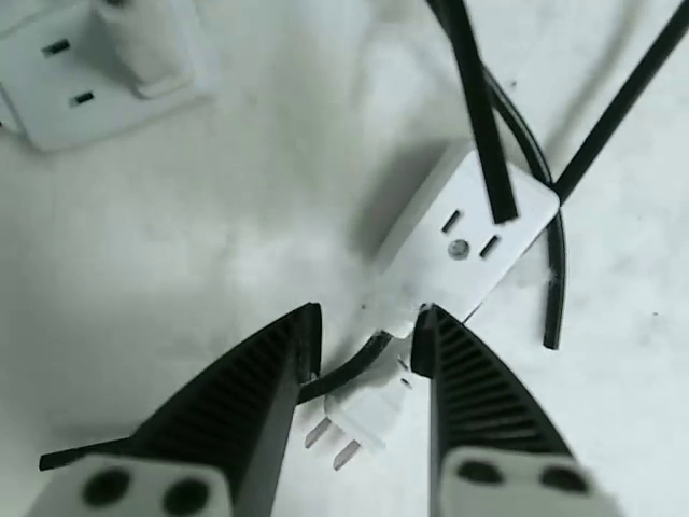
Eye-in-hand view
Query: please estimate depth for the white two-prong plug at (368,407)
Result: around 158mm
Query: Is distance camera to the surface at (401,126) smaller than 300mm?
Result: yes
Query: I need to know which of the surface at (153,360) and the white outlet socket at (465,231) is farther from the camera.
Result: the surface at (153,360)
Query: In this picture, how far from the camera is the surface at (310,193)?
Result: around 147mm
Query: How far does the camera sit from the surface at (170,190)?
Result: around 147mm
